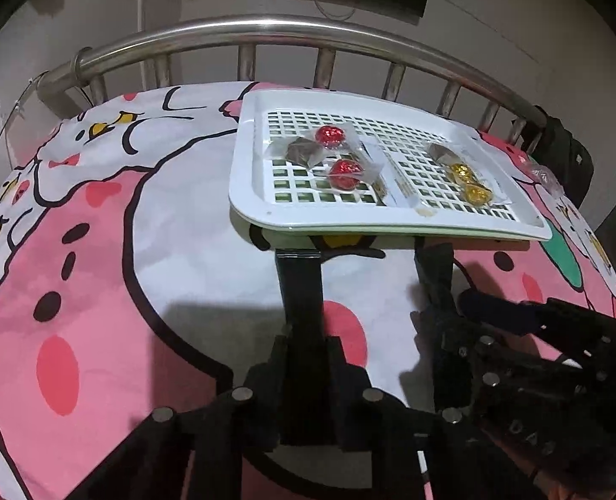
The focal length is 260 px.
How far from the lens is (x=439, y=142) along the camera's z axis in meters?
0.308

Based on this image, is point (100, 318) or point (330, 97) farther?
point (330, 97)

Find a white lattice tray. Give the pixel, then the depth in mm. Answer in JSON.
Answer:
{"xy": [250, 183], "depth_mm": 149}

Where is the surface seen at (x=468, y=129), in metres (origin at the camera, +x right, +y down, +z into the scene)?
(0.336, -0.265, 0.436)

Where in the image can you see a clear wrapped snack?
(544, 175)

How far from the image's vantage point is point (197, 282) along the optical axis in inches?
5.41

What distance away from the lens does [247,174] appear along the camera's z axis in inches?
6.06

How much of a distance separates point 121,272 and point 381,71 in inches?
20.00

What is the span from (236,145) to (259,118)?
0.104m

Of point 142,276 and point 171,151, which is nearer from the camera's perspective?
point 142,276

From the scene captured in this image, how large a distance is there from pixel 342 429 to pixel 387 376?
66 millimetres

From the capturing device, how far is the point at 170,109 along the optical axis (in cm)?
31.3

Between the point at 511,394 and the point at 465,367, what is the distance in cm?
4.6

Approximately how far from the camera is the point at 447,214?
154 millimetres

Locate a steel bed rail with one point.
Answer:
(242, 31)

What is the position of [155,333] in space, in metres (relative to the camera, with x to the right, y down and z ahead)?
(-0.079, 0.041, 0.114)

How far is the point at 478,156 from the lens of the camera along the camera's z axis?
0.955ft

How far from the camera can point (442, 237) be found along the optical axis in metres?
0.195

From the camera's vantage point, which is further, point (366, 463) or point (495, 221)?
point (495, 221)

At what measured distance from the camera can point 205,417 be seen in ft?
0.201
